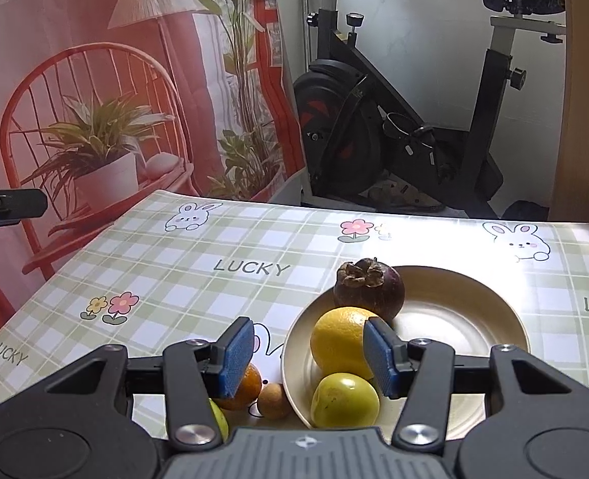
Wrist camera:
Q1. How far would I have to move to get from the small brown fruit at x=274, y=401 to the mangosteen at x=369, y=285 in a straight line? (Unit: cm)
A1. approx 11.3cm

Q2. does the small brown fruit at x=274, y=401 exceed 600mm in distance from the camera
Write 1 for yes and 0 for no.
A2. 0

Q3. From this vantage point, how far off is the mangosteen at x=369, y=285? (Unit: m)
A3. The camera is 0.287m from the mangosteen at x=369, y=285.

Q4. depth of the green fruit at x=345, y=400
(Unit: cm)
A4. I'd estimate 21.7cm.

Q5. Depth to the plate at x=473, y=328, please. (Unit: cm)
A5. Maybe 28.6cm.

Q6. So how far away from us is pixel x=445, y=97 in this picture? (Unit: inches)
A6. About 45.4in.

